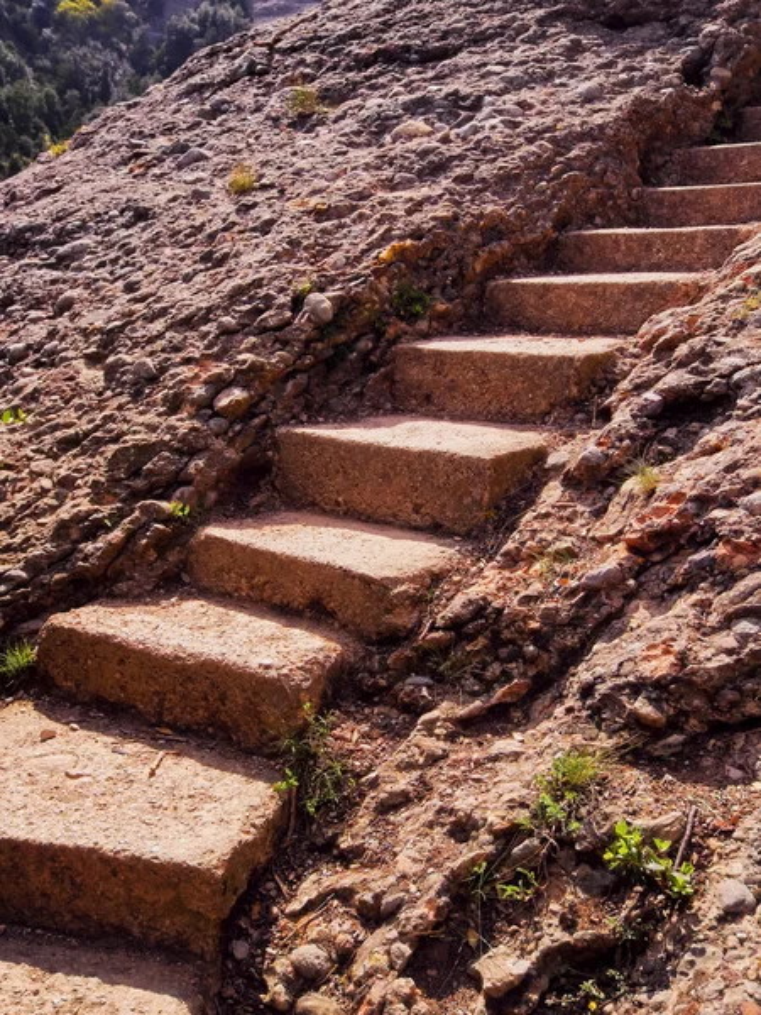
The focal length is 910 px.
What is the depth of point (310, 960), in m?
1.695
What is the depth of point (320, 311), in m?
2.965
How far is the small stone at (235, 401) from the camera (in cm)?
281.1
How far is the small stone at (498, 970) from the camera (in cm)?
146.0
